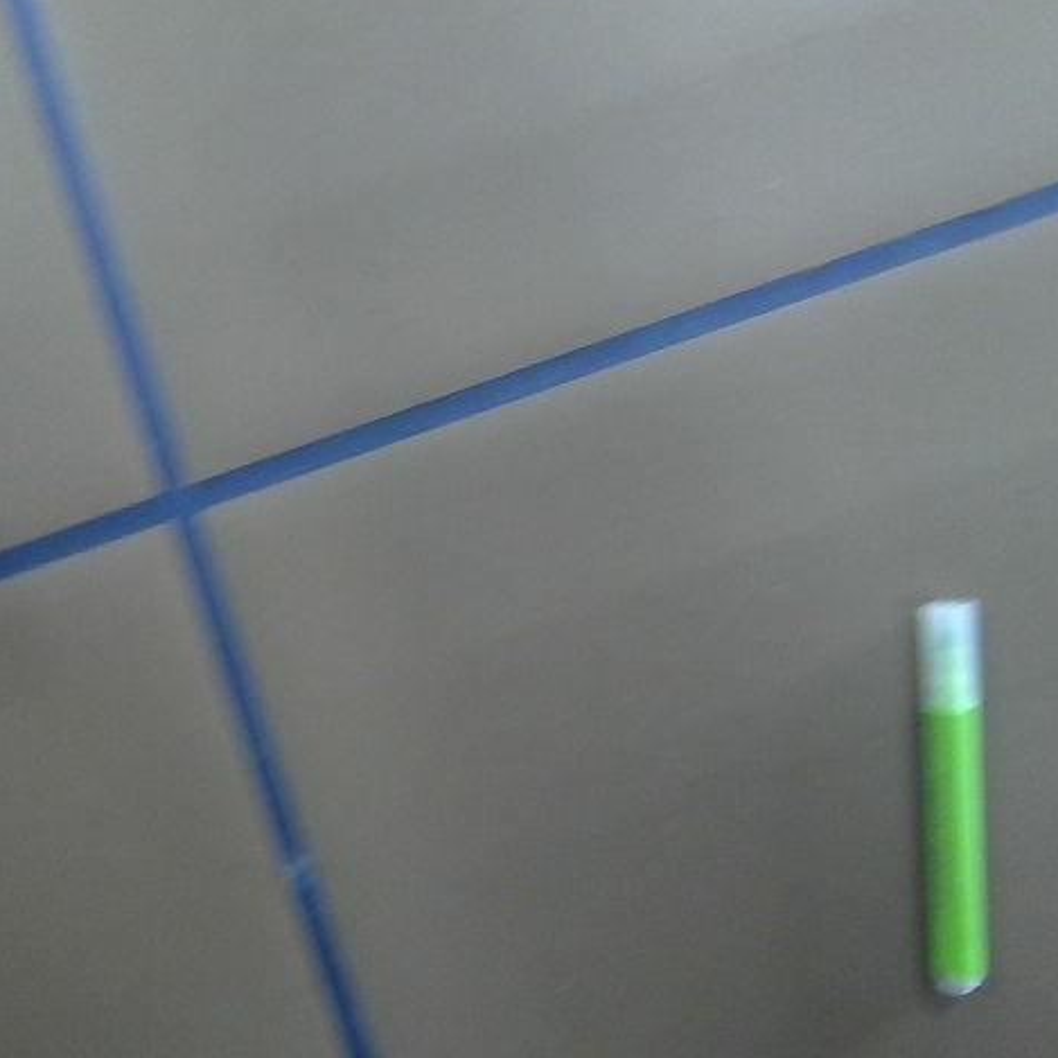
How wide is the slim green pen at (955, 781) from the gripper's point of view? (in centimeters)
2 centimeters
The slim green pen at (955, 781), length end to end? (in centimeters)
14 centimeters
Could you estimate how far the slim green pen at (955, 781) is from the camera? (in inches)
15 inches
